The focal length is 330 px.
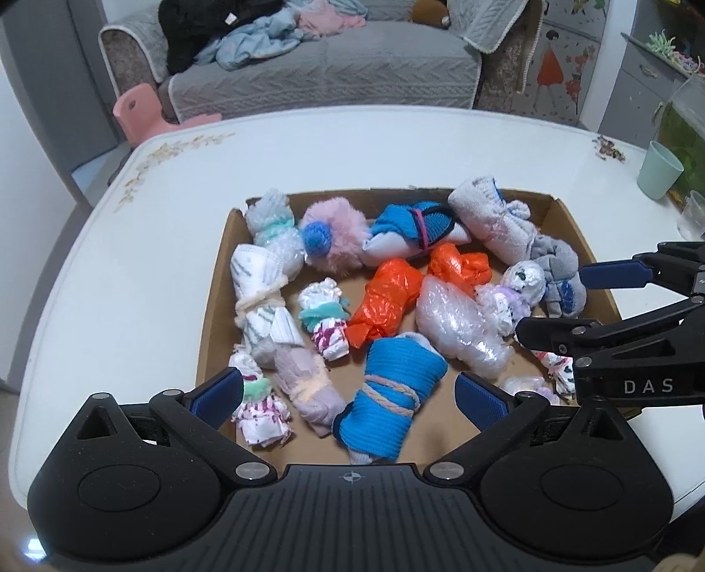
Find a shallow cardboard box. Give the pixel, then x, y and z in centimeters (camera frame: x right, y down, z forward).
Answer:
(218, 308), at (-9.7, -0.5, 22.2)

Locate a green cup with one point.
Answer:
(660, 170)

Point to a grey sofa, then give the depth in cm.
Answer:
[317,71], 75.0 cm

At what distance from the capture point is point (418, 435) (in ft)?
0.716

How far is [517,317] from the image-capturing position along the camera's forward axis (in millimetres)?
240

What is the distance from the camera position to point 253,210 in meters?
0.268

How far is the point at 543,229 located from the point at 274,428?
1.002 ft

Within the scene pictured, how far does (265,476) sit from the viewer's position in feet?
0.209

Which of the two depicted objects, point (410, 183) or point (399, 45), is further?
point (399, 45)

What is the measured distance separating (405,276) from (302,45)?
0.918m

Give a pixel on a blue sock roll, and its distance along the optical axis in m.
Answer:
[388,396], 0.200 m

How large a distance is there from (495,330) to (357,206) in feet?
0.512

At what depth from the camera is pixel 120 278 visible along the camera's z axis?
28.3 centimetres

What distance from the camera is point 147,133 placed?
0.635 m

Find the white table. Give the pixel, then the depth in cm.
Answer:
(132, 264), 29.1 cm

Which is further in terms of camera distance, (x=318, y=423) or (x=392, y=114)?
(x=392, y=114)

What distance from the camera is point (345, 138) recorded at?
38.2 cm

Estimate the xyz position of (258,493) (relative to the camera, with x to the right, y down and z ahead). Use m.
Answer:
(-0.019, 0.035, 0.058)

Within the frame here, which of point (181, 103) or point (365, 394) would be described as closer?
point (365, 394)

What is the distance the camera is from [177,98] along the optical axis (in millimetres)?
678

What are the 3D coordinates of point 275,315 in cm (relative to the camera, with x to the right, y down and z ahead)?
(-5.8, 0.0, 23.2)

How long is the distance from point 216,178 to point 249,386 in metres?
0.272

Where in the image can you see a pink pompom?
(335,238)
